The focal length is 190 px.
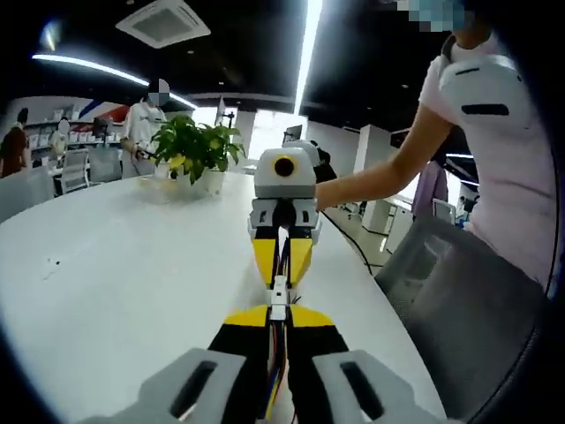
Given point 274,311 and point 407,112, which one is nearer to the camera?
point 274,311

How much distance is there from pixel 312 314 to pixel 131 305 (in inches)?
8.77

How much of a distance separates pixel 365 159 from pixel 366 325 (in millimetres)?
5822

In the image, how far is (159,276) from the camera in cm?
23.2

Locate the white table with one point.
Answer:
(115, 283)

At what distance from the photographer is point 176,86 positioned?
3.901 metres

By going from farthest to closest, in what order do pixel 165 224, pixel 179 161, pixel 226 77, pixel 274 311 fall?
pixel 226 77 → pixel 179 161 → pixel 165 224 → pixel 274 311

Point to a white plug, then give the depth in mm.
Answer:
[278,300], 119 mm

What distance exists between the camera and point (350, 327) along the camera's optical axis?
20.9 cm

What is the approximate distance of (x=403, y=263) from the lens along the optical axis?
301 mm

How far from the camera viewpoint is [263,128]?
5543 mm

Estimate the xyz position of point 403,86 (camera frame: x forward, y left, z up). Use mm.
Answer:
(2302, -2378, 2598)

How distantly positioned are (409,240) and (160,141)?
830 mm

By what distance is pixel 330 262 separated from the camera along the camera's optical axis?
385 millimetres

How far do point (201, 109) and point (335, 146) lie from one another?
4768 millimetres

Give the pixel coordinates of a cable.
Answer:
[275, 371]

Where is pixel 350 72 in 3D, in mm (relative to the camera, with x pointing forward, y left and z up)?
(2617, -1388, 2895)

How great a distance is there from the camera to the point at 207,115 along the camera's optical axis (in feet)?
17.283

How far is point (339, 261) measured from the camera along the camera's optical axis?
0.400 m

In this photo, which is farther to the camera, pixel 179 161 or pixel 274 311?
pixel 179 161
